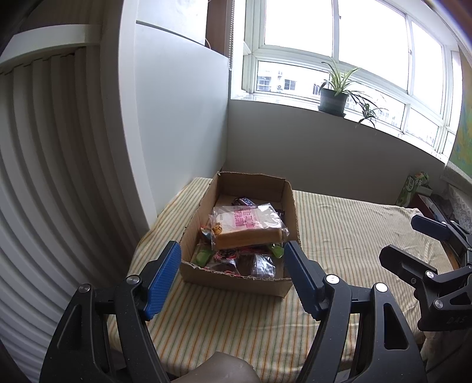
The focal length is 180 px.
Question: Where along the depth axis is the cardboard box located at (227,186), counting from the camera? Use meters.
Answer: Around 0.435 meters.

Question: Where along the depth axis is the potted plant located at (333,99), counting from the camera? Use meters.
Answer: Around 0.649 meters.

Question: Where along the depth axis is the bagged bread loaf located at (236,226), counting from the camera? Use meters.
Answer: Around 0.273 meters.

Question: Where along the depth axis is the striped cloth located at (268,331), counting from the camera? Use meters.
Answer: Around 0.190 meters.

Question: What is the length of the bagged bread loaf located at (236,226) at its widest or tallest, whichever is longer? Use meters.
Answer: Roughly 0.112 meters at its longest.

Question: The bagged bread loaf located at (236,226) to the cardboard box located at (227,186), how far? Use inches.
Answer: My estimate is 7.0 inches.

